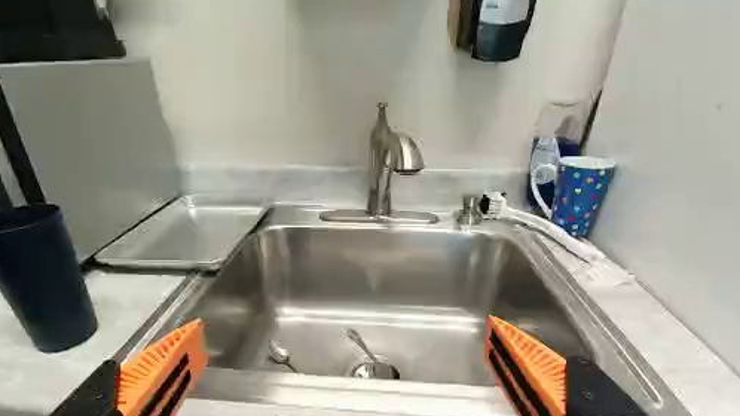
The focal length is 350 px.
In real life, the dark cup seen at column 23, row 244 is about 0.178 m long.
The distance from the camera to the blue patterned cup seen at column 584, row 177 is 0.626 m.
